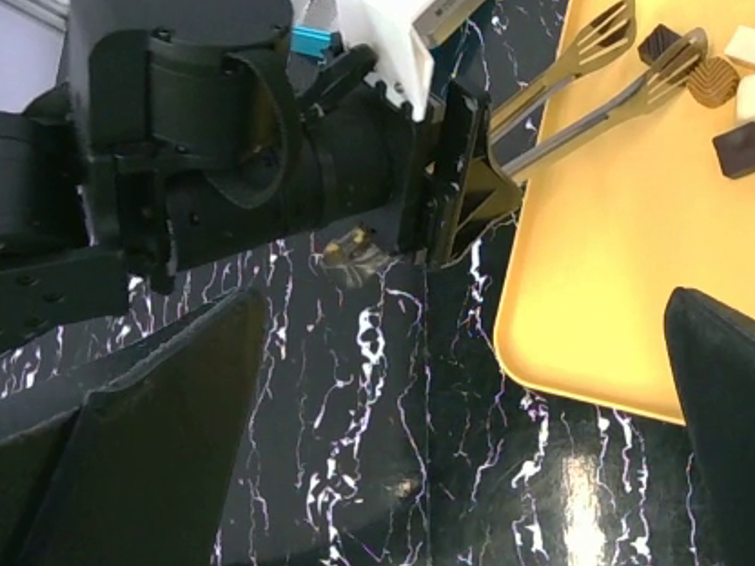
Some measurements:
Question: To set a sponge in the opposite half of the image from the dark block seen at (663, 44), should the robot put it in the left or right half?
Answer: Left

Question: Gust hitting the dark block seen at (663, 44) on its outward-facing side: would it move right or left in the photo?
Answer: Left

